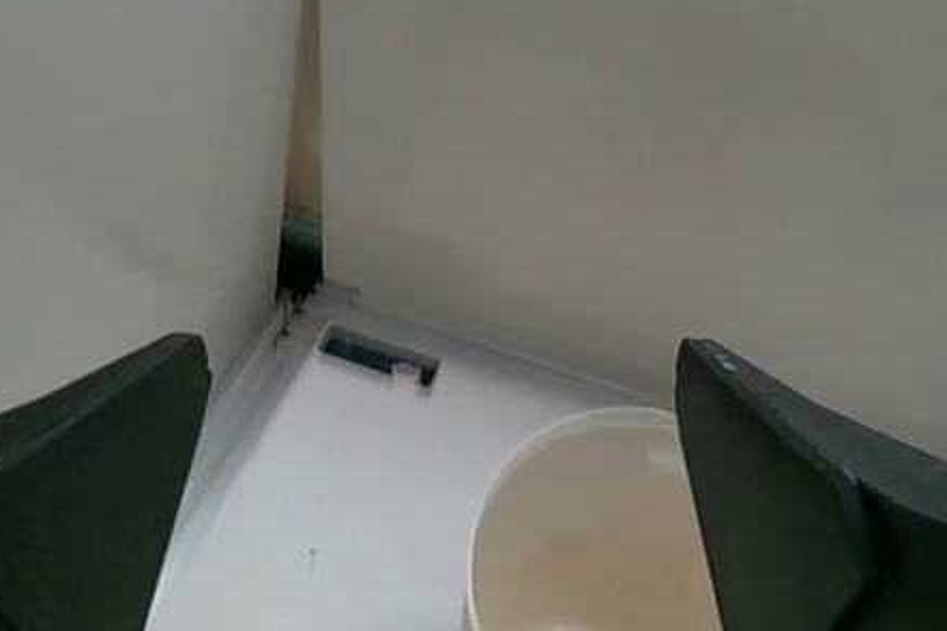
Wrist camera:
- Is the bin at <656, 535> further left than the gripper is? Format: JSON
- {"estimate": false}
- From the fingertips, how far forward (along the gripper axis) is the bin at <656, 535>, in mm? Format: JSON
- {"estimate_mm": 115}
